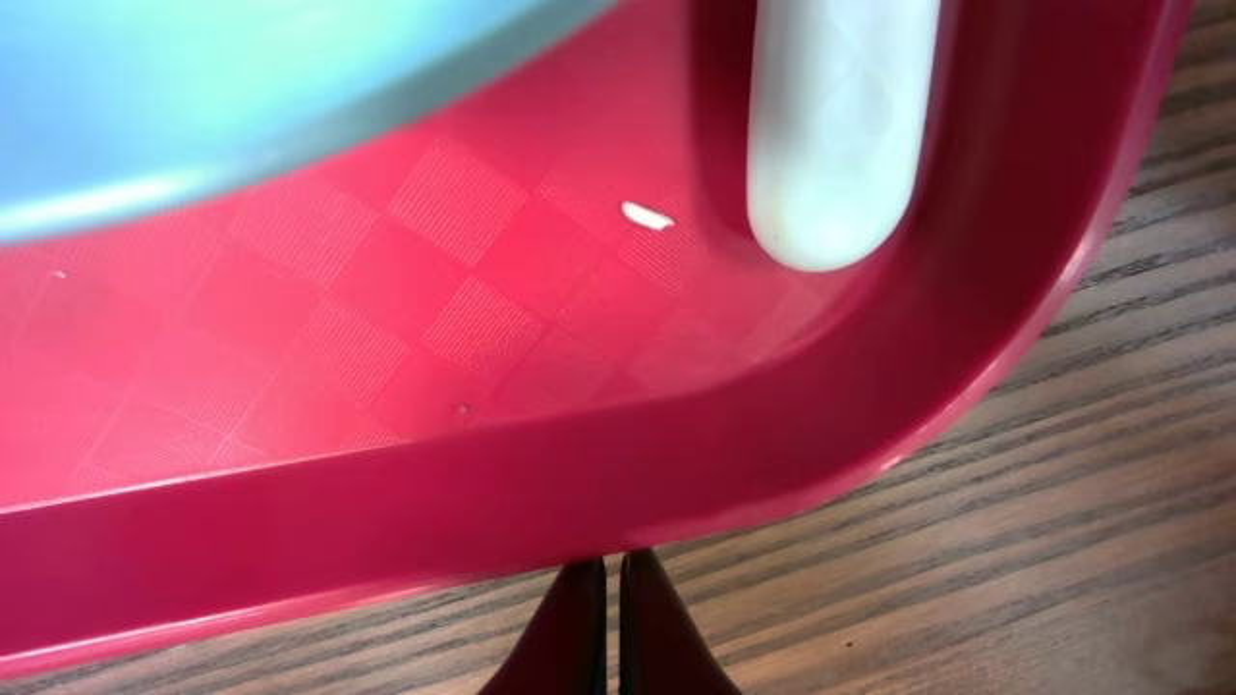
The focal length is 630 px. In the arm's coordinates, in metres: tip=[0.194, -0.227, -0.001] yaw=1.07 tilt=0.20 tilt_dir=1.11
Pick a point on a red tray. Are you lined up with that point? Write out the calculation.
Red tray: at (383, 383)
Spot straight below the gripper: (598, 512)
Gap right in the image ≈ -0.030 m
Gap up in the image ≈ 0.028 m
Image right, in the arm's axes = (cos(yaw), sin(yaw)) = (cos(1.07), sin(1.07)) = (0.480, 0.877)
Image up, in the arm's axes = (-sin(yaw), cos(yaw)) = (-0.877, 0.480)
Move = gap right × image right + gap up × image up = -0.030 × (0.480, 0.877) + 0.028 × (-0.877, 0.480) = (-0.039, -0.013) m
Target = tip + move = (0.194, -0.227) + (-0.039, -0.013) = (0.155, -0.240) m
Length of the move = √((-0.039)² + (-0.013)²) = 0.041 m
Lined up (within 0.02 m)? 0.041 ≥ 0.02, so no
